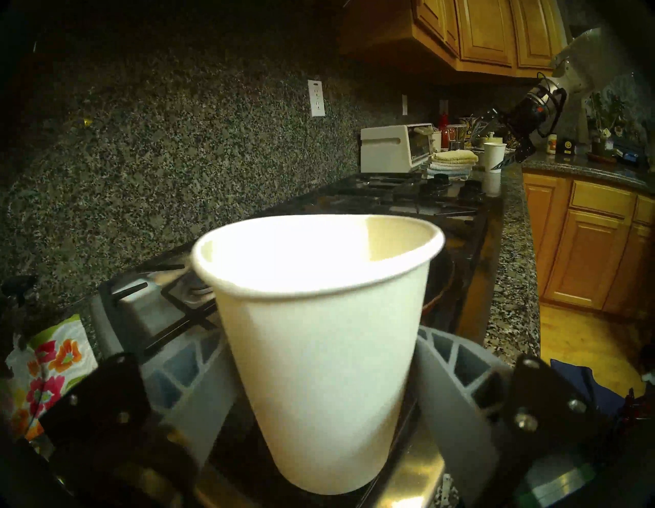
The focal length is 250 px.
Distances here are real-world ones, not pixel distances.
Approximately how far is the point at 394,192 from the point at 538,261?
4.079ft

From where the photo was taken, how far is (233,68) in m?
0.53

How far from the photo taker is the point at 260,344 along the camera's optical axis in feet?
0.20

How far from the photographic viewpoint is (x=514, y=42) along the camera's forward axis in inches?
41.14

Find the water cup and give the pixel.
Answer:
[318,336]

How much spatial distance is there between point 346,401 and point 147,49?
0.63 m

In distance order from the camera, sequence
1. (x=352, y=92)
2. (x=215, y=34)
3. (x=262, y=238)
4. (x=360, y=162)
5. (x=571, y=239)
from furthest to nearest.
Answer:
(x=571, y=239)
(x=360, y=162)
(x=352, y=92)
(x=215, y=34)
(x=262, y=238)

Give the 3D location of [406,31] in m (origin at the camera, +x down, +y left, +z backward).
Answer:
(-0.681, -0.247, -0.656)

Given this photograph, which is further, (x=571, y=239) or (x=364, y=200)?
(x=571, y=239)

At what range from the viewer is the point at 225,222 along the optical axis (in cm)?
60.1

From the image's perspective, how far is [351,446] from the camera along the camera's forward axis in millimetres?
77

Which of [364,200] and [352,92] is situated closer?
[364,200]

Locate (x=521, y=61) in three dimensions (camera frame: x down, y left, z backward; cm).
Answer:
(-109.9, -111.7, -109.9)

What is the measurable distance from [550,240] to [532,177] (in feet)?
1.21

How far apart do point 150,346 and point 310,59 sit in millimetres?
860

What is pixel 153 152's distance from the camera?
43.7 cm

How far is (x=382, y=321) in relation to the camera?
61 millimetres

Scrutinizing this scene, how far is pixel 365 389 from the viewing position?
0.225 feet
